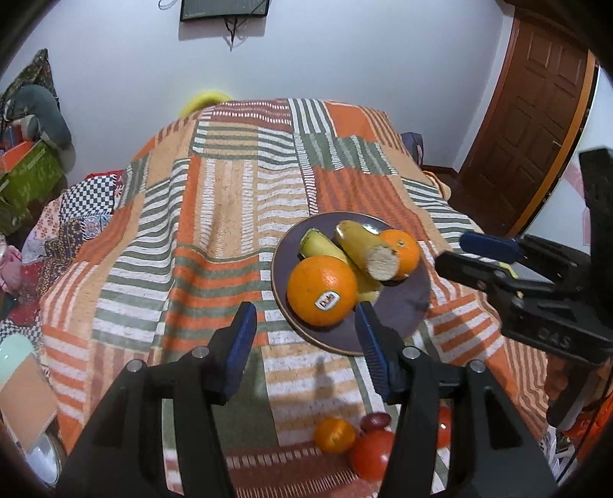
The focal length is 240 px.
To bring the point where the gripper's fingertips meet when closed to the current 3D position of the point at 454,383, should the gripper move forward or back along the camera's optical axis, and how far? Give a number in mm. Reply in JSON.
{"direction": "back", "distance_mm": 72}

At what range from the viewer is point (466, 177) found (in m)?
1.78

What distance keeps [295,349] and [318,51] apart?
131.1 centimetres

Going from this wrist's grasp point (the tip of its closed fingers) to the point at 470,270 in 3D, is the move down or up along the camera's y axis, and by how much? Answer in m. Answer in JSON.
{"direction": "up", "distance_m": 0.021}

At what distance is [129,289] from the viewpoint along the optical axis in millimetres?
207

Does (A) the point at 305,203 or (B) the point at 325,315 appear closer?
(B) the point at 325,315

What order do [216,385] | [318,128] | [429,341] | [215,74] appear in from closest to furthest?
[216,385] → [429,341] → [318,128] → [215,74]

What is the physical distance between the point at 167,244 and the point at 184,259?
0.244 feet

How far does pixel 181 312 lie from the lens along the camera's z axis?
0.20 meters

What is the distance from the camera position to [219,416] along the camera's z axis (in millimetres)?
156

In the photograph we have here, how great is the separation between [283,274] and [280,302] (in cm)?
3.4

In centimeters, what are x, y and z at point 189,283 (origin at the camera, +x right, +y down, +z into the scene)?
(-12.3, 3.8, 22.3)

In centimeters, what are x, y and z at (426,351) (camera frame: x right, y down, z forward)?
(13.1, 11.5, 21.8)

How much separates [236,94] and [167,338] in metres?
1.20

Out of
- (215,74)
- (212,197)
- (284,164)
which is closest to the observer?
(212,197)

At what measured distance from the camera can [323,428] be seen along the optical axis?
14.9 centimetres

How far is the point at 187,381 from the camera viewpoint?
5.6 cm

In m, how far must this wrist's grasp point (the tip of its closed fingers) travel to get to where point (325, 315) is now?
0.07

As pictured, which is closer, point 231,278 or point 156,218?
point 231,278

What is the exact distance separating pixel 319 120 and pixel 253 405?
1.834ft

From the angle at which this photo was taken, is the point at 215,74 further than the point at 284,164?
Yes

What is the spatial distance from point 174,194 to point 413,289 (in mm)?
333

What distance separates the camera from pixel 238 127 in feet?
1.30

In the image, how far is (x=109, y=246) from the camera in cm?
25.9

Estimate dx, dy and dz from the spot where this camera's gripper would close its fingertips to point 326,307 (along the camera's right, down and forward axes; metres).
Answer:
(0.016, 0.017, 0.064)

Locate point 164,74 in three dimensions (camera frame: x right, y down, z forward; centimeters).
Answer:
(-68.3, -82.9, 74.1)

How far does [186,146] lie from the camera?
1.105 feet
